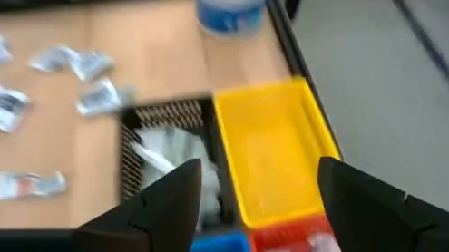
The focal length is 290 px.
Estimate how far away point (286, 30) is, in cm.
46.5
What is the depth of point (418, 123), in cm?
133.8
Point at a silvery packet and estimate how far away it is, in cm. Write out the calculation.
Position in the image: (103, 99)
Opposite edges: (78, 100), (132, 91)
Size in pixels = sqrt((132 - 78)^2 + (100 - 91)^2) = 55 px
True size: about 7.4 cm
Distance = focal length * true size / size in pixels = 290 * 7.4 / 55 = 39.0 cm
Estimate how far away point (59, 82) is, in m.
0.42
